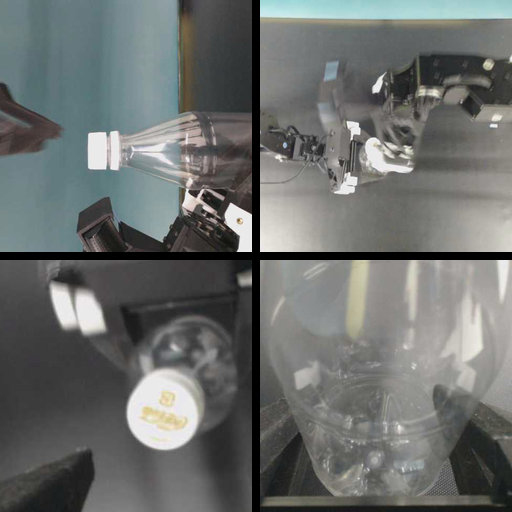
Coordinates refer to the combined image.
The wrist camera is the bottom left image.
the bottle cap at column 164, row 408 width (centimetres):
3.3
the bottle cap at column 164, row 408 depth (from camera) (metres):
0.208
